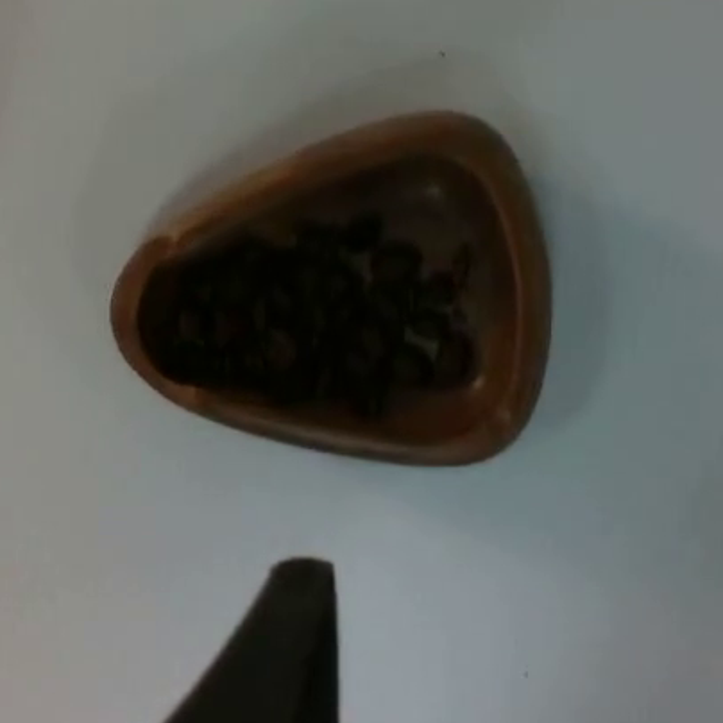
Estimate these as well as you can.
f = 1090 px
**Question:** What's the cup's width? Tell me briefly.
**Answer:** It measures about 3.7 in.

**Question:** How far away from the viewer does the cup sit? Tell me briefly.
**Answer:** 9.1 in.

